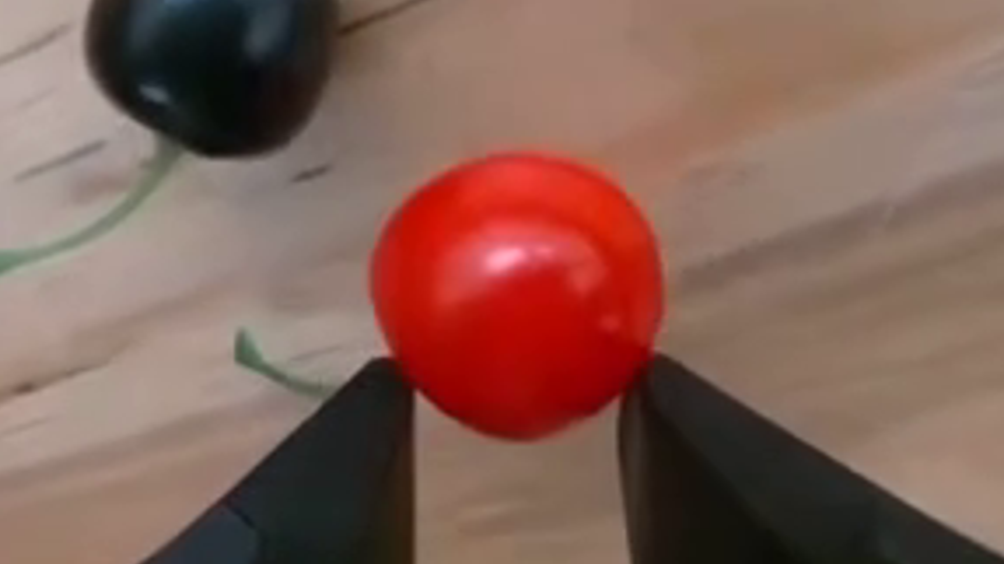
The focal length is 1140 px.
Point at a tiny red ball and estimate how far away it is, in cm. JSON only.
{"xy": [515, 292], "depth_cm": 9.7}
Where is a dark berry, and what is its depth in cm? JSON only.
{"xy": [211, 22], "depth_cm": 10.3}
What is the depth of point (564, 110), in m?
0.12
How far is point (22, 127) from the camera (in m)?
0.13
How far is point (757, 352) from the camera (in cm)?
12.5
